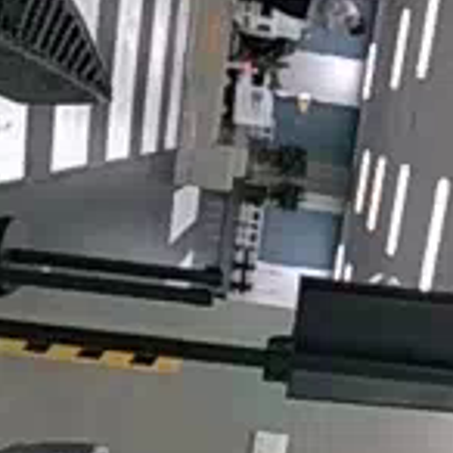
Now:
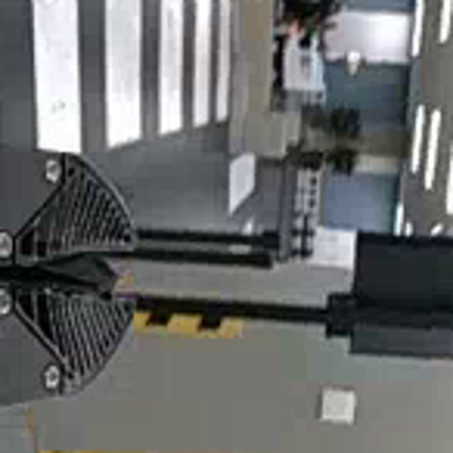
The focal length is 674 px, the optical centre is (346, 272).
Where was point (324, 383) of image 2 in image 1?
[256, 425]
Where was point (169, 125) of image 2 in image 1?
[115, 152]
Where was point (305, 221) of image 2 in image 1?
[246, 255]
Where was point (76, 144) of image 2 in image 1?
[20, 164]
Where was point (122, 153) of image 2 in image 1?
[67, 177]
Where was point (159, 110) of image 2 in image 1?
[107, 135]
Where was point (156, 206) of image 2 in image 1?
[96, 232]
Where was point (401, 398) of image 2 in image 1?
[334, 442]
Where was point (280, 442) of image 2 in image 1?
out of view
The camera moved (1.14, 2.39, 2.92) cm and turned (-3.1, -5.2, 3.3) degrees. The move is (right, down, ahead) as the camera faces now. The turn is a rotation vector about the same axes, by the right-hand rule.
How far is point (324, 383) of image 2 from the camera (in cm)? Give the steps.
In image 1: (256, 425)
Lens distortion: small
With the camera's turn undone = (256, 425) rotated by (3.1, 5.2, -3.3) degrees = (326, 389)
Parallax in y = 389 - 383 = 6 px, too small to triangulate
Estimated depth ≈ 244.4 cm
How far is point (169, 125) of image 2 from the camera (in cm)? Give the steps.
In image 1: (115, 152)
Lens distortion: small
With the camera's turn undone = (115, 152) rotated by (3.1, 5.2, -3.3) degrees = (172, 129)
Parallax in y = 129 - 125 = 4 px, too small to triangulate
Estimated depth ≈ 418.2 cm
